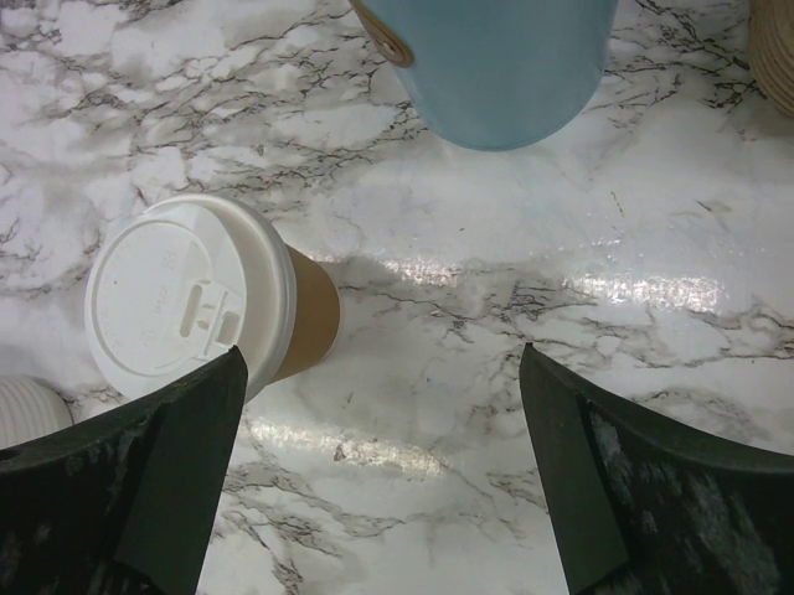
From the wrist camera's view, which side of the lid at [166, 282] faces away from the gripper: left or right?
left
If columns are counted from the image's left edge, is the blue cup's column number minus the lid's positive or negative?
positive
